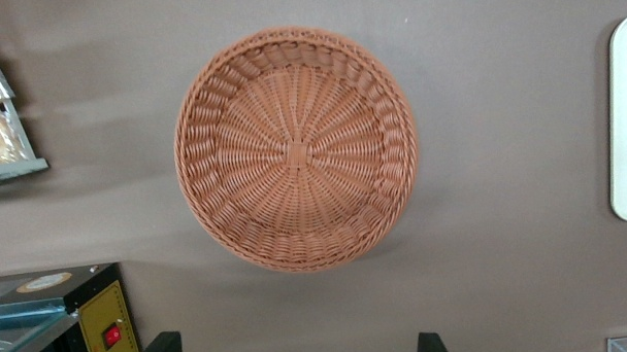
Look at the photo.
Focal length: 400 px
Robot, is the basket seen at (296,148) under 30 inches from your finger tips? yes
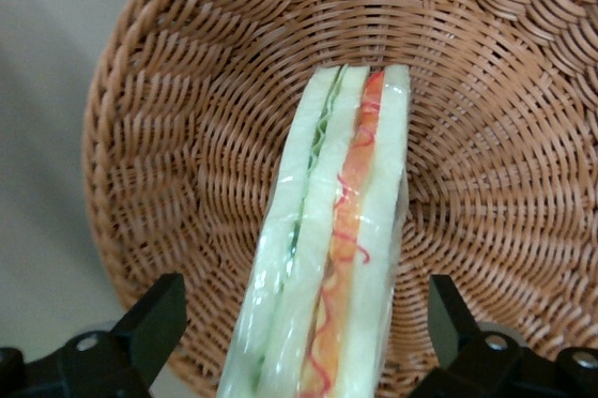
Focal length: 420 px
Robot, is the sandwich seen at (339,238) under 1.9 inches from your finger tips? yes
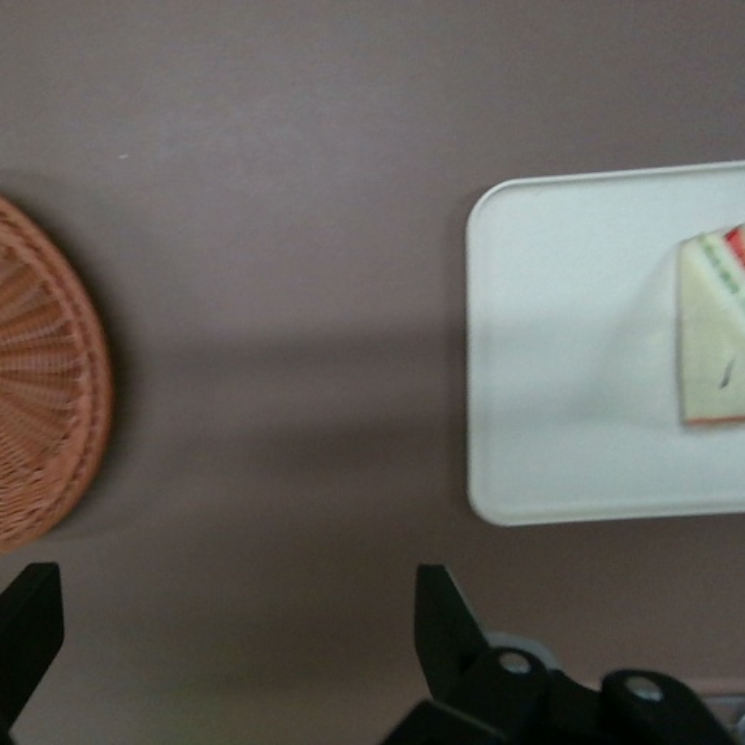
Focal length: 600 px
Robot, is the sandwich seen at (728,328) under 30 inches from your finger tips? yes
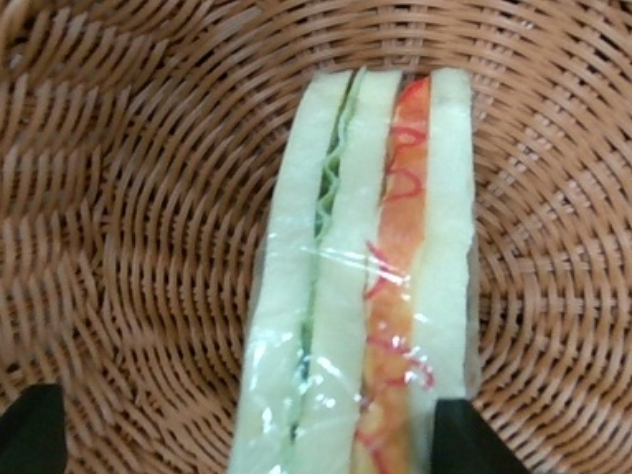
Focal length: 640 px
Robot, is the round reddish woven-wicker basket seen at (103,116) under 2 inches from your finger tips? no
